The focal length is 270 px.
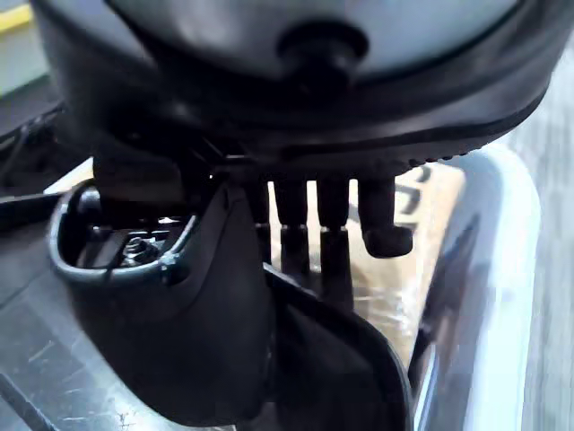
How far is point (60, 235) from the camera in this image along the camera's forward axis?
5.7 centimetres

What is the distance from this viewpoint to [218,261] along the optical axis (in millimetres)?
62

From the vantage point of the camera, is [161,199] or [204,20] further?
[161,199]

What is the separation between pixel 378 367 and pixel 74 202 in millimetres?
95

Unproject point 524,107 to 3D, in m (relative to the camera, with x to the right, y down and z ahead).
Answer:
(0.053, -0.026, 0.062)

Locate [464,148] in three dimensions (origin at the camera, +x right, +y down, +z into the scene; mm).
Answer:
(43, -18, 68)

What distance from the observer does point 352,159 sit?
0.213 feet

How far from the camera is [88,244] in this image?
0.059m

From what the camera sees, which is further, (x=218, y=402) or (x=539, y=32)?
(x=218, y=402)

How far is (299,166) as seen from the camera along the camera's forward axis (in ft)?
0.222

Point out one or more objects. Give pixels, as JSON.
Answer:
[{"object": "white bin", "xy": [502, 269]}]

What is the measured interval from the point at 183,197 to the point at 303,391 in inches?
2.73

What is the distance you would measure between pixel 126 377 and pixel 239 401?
0.031 meters

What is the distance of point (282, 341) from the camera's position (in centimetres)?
9.0

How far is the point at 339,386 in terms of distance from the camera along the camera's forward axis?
0.084 metres

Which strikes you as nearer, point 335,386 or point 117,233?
point 117,233

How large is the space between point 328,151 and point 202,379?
0.204 ft

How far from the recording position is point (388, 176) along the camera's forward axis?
83mm
